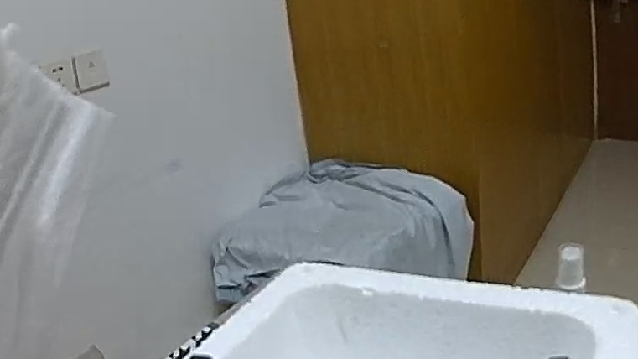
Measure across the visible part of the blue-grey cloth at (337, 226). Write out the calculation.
Actual span ≈ 70.5 cm
Opposite edges: (214, 242), (469, 210)
Span in pixels = √((469 - 214)² + (242 - 210)²) = 257 px
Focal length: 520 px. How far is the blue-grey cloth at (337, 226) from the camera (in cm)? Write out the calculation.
Depth = focal length · actual span / span in pixels = 520 · 70.5 / 257 = 142.6 cm
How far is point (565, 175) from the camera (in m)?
2.64
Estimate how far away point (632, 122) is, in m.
3.40
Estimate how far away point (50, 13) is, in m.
0.87
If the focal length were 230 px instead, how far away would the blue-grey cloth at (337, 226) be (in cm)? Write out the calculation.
Depth = focal length · actual span / span in pixels = 230 · 70.5 / 257 = 63.1 cm
